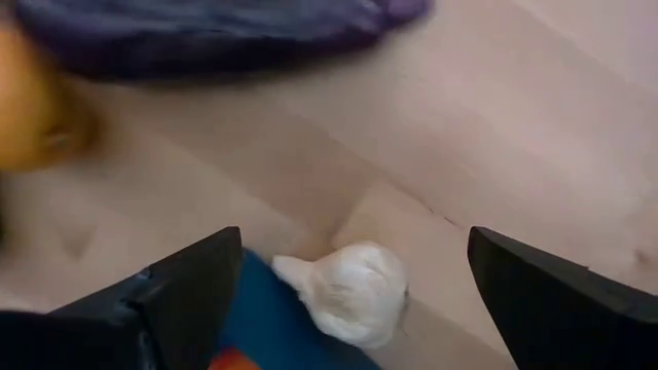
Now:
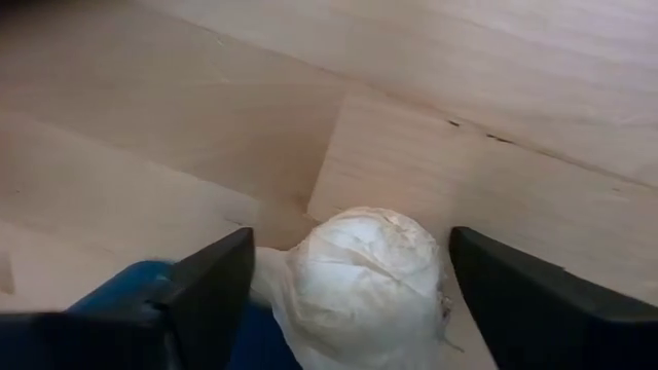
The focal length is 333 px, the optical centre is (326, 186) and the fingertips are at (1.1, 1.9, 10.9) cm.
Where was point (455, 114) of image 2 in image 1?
[432, 205]
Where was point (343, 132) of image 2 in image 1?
[368, 199]
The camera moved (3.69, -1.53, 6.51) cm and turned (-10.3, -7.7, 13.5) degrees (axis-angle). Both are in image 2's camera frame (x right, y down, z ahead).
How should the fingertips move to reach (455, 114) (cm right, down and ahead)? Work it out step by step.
Same point in image 1: (432, 205)
Lens distortion: small
Without the rotation = (432, 205) rotated by (10.3, 7.7, -13.5) degrees = (480, 112)
Shift in x = 480 − 455 = 25 px
Pixels from centre = 480 − 326 = 154 px
Depth = (focal length × move right − pixels from centre × move ahead) / shift = (333 × 3.69 − 154 × 6.51) / 25 = (1228.77 − 1002.54) / 25 = 226.23 / 25 = 9.0 cm
Right of the camera = (x − centre x) × depth / focal length = (455 − 326) × 9.0 / 333 = 3.5 cm
Down from the camera = (y − centre y) × depth / focal length = (114 − 186) × 9.0 / 333 = -1.9 cm
Offset = (right, down, depth) − fingertips = (3.5, -1.9, 9.0) − (1.1, 1.9, 10.9) = (2.4, -3.8, -1.9) cm
Between the fingers? no
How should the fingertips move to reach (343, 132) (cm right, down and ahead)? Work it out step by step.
Same point in image 1: (368, 199)
Lens distortion: small
Without the rotation = (368, 199) rotated by (10.3, 7.7, -13.5) degrees = (410, 123)
Shift in x = 410 − 343 = 67 px
Pixels from centre = 410 − 326 = 84 px
Depth = (focal length × move right − pixels from centre × move ahead) / shift = (333 × 3.69 − 84 × 6.51) / 67 = (1228.77 − 546.84) / 67 = 681.93 / 67 = 10.2 cm
Right of the camera = (x − centre x) × depth / focal length = (343 − 326) × 10.2 / 333 = 0.5 cm
Down from the camera = (y − centre y) × depth / focal length = (132 − 186) × 10.2 / 333 = -1.7 cm
Offset = (right, down, depth) − fingertips = (0.5, -1.7, 10.2) − (1.1, 1.9, 10.9) = (-0.6, -3.6, -0.7) cm
Between the fingers? no
